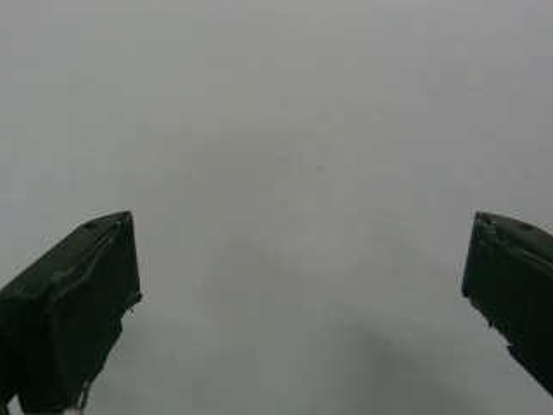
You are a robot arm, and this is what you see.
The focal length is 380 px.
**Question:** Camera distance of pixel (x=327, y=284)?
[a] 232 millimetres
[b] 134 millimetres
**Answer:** b

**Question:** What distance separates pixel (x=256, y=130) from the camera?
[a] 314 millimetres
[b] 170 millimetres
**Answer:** b

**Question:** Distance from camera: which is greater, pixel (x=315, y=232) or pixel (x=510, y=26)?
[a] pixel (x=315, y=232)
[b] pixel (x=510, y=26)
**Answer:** b

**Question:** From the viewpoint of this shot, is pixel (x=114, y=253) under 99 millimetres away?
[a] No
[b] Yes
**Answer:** b

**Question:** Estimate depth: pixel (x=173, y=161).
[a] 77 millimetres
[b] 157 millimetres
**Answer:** b

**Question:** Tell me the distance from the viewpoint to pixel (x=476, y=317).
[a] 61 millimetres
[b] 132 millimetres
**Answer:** b

